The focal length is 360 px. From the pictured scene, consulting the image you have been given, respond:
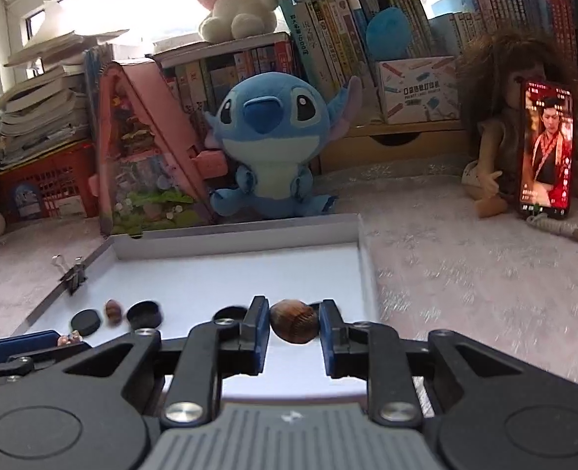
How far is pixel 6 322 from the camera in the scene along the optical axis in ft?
1.05

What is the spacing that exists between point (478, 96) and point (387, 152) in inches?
6.45

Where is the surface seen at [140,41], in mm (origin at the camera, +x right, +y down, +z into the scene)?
(-315, -402, 649)

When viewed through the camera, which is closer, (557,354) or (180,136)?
(557,354)

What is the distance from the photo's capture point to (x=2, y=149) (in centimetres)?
52.8

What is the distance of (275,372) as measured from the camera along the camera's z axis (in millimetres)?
242

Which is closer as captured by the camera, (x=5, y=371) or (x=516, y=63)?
(x=5, y=371)

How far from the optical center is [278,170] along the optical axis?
1.471 ft

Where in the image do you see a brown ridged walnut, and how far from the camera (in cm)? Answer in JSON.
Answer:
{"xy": [294, 321], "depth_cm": 12.7}

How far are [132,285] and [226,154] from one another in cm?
21.7

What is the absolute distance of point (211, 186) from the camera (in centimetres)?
50.3

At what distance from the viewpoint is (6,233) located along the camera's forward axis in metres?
0.57

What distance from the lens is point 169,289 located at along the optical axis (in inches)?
13.93

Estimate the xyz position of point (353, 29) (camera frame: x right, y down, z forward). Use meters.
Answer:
(0.102, -0.324, 0.512)

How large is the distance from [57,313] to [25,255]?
26.7 cm

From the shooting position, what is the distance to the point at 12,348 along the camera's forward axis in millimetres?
166

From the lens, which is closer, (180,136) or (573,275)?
(573,275)

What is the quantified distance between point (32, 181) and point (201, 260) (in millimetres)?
452
